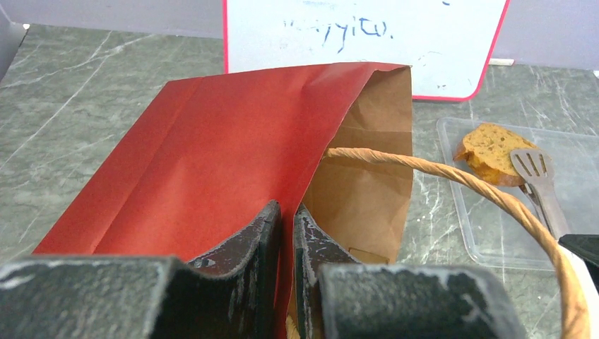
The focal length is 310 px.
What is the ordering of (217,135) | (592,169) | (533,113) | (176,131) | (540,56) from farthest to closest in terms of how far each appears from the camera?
(540,56)
(533,113)
(592,169)
(176,131)
(217,135)

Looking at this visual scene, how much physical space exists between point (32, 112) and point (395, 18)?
520 mm

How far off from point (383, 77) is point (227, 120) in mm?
120

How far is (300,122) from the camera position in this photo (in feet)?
0.579

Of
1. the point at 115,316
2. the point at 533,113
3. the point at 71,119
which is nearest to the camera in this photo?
the point at 115,316

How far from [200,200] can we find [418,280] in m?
0.161

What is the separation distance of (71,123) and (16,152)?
6.9 centimetres

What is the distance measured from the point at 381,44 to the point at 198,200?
0.389 m

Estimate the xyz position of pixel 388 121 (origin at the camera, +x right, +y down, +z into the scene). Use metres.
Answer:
(0.075, -0.041, 0.254)

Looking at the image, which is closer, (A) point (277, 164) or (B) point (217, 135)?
(A) point (277, 164)

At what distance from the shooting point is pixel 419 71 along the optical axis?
483 mm

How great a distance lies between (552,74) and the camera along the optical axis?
646mm

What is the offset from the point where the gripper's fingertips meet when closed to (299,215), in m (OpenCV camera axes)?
(0.007, 0.000, -0.030)

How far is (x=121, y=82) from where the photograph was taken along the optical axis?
45.4 cm

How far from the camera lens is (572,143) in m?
0.549

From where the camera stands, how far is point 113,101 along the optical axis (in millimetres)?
435

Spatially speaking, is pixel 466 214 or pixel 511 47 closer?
pixel 466 214

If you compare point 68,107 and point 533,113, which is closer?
point 68,107

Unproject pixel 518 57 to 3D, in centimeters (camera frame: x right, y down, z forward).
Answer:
(46.3, -24.0, 63.6)

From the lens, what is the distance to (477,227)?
0.431 meters

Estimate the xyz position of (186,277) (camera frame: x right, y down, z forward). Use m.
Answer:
(-0.013, 0.012, 0.035)

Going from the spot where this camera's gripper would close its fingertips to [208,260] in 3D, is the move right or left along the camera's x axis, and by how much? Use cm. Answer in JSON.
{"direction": "left", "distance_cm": 1.7}

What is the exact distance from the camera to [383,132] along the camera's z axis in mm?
261

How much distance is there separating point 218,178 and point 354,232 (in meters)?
0.161

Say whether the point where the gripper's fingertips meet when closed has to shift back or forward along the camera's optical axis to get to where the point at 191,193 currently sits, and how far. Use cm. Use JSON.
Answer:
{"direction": "forward", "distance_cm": 3.5}

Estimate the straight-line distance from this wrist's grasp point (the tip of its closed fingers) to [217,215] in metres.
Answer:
0.043

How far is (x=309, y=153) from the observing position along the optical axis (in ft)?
0.514
